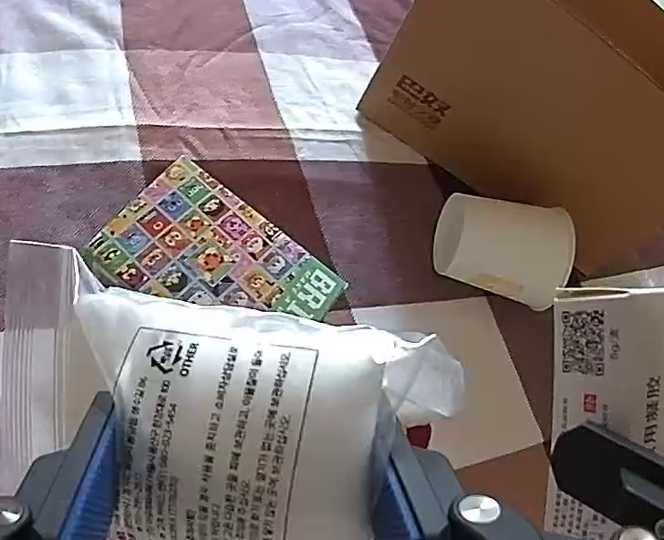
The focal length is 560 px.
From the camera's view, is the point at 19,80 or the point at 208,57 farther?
the point at 208,57

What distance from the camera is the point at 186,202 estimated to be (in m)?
0.279

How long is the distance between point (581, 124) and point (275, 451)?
0.313m

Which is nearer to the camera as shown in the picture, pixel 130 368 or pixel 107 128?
pixel 130 368

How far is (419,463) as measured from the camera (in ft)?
0.313

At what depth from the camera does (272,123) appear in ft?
1.237

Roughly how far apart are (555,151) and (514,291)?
3.84 inches

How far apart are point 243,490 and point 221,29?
391 mm

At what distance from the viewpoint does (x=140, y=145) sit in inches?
13.09

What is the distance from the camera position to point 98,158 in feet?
1.048

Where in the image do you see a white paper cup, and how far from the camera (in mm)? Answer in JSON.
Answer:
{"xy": [507, 246], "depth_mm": 335}

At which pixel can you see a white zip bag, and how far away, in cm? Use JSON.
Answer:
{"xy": [238, 424], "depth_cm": 9.7}

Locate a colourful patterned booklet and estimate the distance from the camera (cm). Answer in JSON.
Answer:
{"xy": [218, 236], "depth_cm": 27.8}

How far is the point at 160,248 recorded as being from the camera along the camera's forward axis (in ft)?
0.865

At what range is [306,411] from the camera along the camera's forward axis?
0.097 m

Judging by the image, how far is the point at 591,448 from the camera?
12.3cm

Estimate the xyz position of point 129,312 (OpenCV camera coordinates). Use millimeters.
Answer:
(-43, 9, 114)

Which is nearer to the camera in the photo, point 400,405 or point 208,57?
point 400,405

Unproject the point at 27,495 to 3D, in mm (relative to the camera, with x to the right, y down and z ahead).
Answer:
(-48, 37, 76)

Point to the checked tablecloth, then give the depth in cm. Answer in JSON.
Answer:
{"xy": [72, 32], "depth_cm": 35.8}

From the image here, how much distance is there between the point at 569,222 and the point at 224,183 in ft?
0.730

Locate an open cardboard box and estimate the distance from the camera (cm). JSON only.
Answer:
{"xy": [539, 76], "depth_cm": 31.6}
